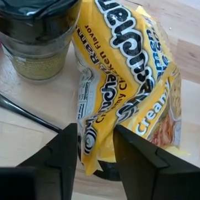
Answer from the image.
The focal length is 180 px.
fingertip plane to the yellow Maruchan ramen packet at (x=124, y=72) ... 0.8 centimeters
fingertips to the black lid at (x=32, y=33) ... 6.5 centimeters
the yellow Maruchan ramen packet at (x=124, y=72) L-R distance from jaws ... right: 1.6 centimeters
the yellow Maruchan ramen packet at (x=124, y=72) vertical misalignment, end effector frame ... up: 3.4 centimeters
